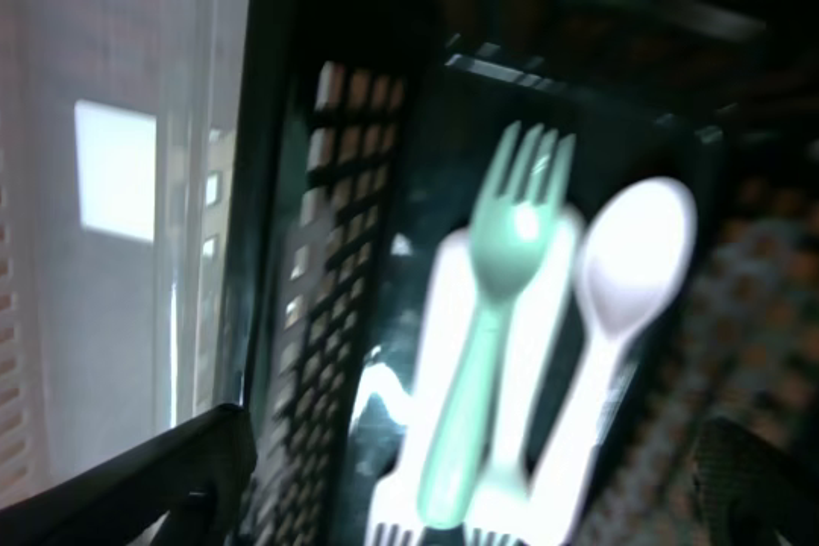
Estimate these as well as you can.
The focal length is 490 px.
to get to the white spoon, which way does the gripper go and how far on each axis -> right: 5.2 centimetres; up: 1.5 centimetres; forward: 7.2 centimetres
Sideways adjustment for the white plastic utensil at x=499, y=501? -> right: 1.1 centimetres
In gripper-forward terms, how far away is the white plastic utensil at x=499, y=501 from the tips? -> 6.7 centimetres
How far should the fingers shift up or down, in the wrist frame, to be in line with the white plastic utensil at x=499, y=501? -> down: 9.2 centimetres
